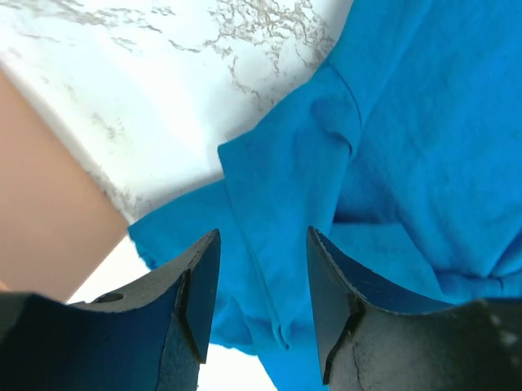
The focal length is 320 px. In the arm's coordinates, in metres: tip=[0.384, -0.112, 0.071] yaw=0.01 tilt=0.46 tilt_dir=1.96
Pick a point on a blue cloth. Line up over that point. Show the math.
Blue cloth: pixel (392, 154)
Where the gripper would land: (275, 198)
Gap right in the image ≈ 0.063 m
Gap up in the image ≈ 0.025 m
Image right, in the arm's axes = (cos(yaw), sin(yaw)) = (cos(0.01), sin(0.01)) = (1.000, 0.010)
Image up, in the arm's axes = (-sin(yaw), cos(yaw)) = (-0.010, 1.000)
Move = gap right · image right + gap up · image up = 0.063 · (1.000, 0.010) + 0.025 · (-0.010, 1.000) = (0.063, 0.026) m
New position = tip + move = (0.384, -0.112) + (0.063, 0.026) = (0.447, -0.086) m
Length of the move = √(0.063² + 0.026²) = 0.068 m
Lined up to begin with (within 0.02 m)? 0.068 ≥ 0.02, so no
